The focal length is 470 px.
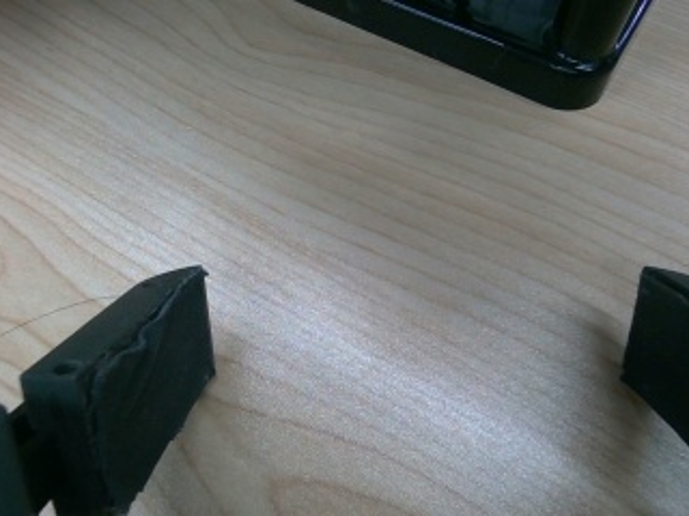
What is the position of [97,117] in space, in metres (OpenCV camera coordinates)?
(-0.069, -0.040, 0.137)

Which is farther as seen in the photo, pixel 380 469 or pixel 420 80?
pixel 420 80

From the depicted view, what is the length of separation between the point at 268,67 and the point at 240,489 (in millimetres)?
114

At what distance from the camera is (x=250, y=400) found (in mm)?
96

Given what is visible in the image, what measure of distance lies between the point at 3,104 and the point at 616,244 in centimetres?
17.2

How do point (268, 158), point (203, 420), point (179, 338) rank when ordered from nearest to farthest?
1. point (179, 338)
2. point (203, 420)
3. point (268, 158)

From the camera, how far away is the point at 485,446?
0.089m

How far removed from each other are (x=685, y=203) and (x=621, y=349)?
1.79 inches

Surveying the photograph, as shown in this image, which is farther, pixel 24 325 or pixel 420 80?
pixel 420 80

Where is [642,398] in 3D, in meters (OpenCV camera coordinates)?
(0.060, 0.029, 0.090)

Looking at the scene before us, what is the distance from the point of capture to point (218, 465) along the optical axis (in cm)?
9.1

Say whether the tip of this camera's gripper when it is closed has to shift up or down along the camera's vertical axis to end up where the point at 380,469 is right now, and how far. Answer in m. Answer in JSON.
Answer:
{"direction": "down", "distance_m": 0.034}

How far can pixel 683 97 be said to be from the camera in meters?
0.127

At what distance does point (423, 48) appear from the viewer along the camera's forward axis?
0.140 meters

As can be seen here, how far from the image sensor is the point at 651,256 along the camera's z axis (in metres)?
0.105

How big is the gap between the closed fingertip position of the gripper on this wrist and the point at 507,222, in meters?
0.027

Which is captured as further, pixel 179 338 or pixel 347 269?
pixel 347 269

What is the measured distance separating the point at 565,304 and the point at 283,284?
0.208 feet

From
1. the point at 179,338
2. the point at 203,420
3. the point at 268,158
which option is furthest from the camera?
the point at 268,158

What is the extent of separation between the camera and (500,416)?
3.58 inches

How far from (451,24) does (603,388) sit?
10.4cm

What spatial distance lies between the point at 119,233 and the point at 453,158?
86 mm

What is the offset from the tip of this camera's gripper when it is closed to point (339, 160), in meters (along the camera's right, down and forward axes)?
(-0.018, -0.032, 0.013)

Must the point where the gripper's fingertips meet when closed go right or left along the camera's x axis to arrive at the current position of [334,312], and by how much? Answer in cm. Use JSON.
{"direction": "left", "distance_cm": 1.9}

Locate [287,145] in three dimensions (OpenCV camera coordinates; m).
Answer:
(-0.015, -0.030, 0.128)

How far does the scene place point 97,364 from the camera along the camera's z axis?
0.186 ft

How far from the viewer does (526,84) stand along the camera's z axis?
129 mm
